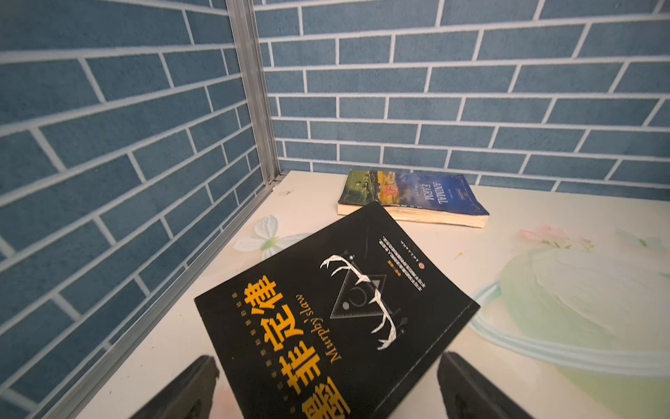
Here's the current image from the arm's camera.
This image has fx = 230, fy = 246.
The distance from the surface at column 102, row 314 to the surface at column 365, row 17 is 20.4 inches.
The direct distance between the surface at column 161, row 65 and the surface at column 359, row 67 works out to 11.6 inches.
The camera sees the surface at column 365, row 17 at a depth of 14.3 inches.
